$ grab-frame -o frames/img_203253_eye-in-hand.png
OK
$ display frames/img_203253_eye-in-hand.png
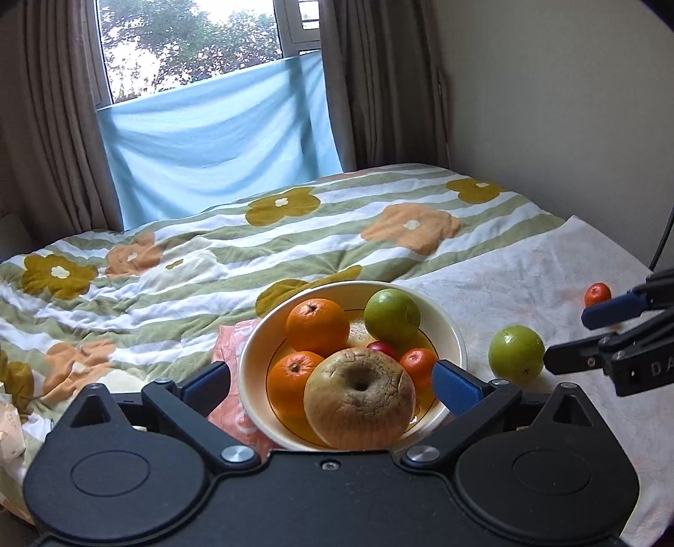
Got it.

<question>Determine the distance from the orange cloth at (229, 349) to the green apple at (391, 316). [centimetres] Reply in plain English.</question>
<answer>The orange cloth at (229, 349) and the green apple at (391, 316) are 17.6 centimeters apart.</answer>
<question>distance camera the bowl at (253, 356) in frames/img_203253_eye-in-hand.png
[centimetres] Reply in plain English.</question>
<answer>The bowl at (253, 356) in frames/img_203253_eye-in-hand.png has a depth from the camera of 28.7 centimeters.</answer>
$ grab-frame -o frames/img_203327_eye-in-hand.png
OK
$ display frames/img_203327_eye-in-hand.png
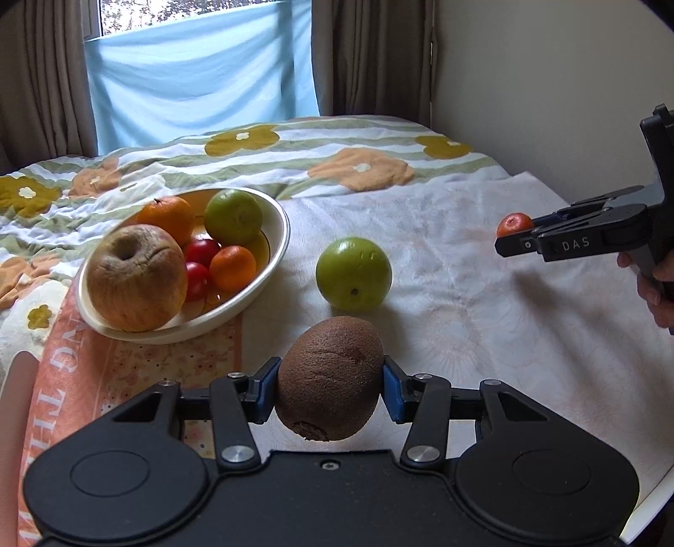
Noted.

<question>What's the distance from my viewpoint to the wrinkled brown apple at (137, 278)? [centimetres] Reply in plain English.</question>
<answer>From the viewpoint of this photo, the wrinkled brown apple at (137, 278) is 15.5 centimeters away.</answer>
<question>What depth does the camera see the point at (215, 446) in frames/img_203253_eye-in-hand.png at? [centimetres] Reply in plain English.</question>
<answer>Relative to the camera, the point at (215, 446) in frames/img_203253_eye-in-hand.png sits at a depth of 6.4 centimeters.</answer>
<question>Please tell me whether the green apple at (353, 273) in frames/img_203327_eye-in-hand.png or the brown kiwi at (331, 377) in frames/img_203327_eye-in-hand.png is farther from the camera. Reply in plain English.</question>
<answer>Between the brown kiwi at (331, 377) in frames/img_203327_eye-in-hand.png and the green apple at (353, 273) in frames/img_203327_eye-in-hand.png, the one that lies farther from the camera is the green apple.</answer>
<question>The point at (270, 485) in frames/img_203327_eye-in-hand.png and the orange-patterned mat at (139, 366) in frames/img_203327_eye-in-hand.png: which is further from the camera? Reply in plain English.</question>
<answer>As for the point at (270, 485) in frames/img_203327_eye-in-hand.png and the orange-patterned mat at (139, 366) in frames/img_203327_eye-in-hand.png, the farther away is the orange-patterned mat at (139, 366) in frames/img_203327_eye-in-hand.png.</answer>
